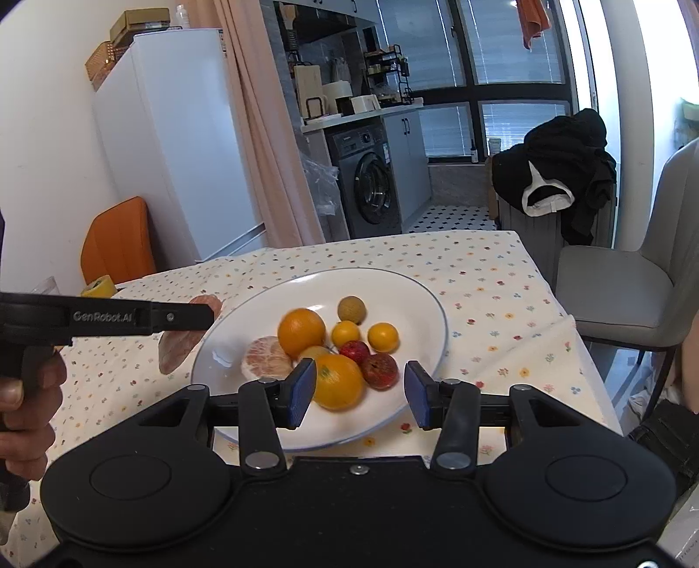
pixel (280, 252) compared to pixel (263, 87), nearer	pixel (280, 252)
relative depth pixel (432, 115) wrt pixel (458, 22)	23.7 in
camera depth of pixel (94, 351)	14.2 in
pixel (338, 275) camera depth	12.8 in
